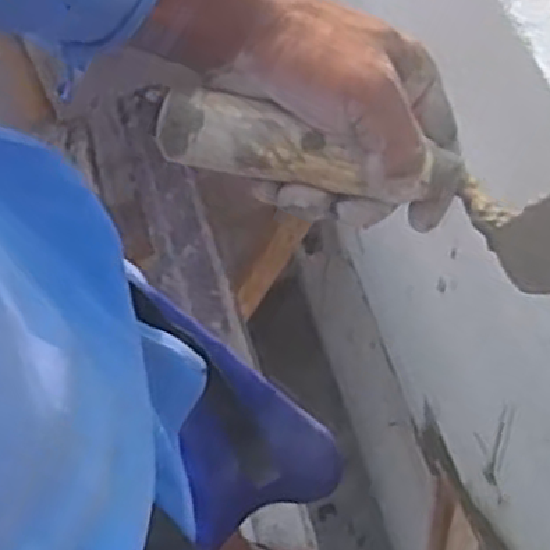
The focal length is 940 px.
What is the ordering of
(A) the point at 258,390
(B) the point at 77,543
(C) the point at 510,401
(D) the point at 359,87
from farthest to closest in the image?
1. (C) the point at 510,401
2. (A) the point at 258,390
3. (D) the point at 359,87
4. (B) the point at 77,543

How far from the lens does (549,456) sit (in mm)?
753

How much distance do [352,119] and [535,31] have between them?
19.3 centimetres

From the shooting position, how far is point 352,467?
94.70 inches

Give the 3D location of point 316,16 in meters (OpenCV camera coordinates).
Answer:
(0.017, -0.103, 0.381)

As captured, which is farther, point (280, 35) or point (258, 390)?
point (258, 390)

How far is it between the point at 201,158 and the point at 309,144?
0.158ft

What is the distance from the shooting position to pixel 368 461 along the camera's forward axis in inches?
91.50

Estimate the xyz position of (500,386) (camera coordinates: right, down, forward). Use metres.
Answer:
(0.205, 0.101, 0.833)

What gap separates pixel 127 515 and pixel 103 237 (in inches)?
5.04

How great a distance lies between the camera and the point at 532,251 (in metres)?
0.40

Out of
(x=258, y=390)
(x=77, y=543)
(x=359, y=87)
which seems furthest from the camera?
(x=258, y=390)

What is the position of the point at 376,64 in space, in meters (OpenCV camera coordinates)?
(0.040, -0.083, 0.373)

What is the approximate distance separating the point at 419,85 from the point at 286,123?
59 mm

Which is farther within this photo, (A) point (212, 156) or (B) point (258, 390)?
(B) point (258, 390)

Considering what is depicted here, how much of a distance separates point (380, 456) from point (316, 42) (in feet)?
6.51

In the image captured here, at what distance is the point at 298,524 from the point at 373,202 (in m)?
0.87

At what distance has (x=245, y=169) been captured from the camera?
0.41 meters

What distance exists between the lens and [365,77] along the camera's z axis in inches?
14.64

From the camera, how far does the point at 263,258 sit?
1.62m

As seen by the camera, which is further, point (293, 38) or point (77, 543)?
point (293, 38)

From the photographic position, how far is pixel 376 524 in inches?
94.17

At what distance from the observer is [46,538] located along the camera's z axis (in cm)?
29.0
